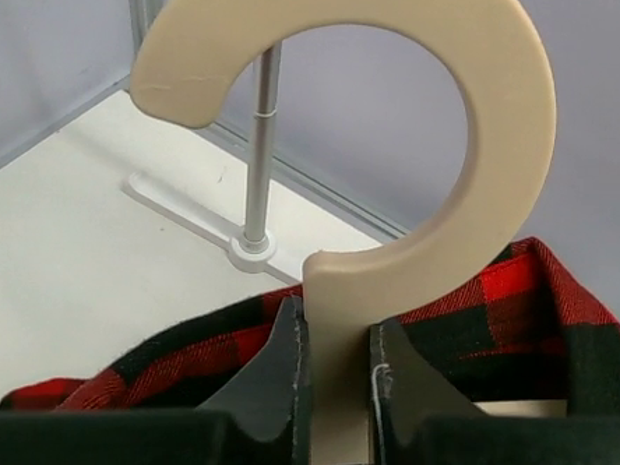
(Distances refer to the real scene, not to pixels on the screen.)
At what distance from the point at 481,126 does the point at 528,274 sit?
78mm

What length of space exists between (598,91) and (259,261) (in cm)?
42.4

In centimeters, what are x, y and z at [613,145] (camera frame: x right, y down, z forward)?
(33.0, -9.4, 56.6)

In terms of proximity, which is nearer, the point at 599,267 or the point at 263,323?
the point at 263,323

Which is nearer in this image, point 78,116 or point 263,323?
point 263,323

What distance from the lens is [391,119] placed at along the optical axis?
706mm

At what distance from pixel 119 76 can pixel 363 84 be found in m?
0.401

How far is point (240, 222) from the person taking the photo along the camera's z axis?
2.398 feet

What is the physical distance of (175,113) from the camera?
0.095 meters

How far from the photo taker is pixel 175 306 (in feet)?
2.120

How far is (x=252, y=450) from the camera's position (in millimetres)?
53

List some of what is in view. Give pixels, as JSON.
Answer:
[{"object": "tan hanger", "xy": [500, 74]}]

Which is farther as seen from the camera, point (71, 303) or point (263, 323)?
point (71, 303)

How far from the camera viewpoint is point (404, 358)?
0.331ft

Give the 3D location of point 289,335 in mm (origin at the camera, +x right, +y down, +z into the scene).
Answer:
(-4, 22, 114)

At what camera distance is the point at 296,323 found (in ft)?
0.405

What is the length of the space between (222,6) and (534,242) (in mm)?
117

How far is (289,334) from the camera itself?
115 mm
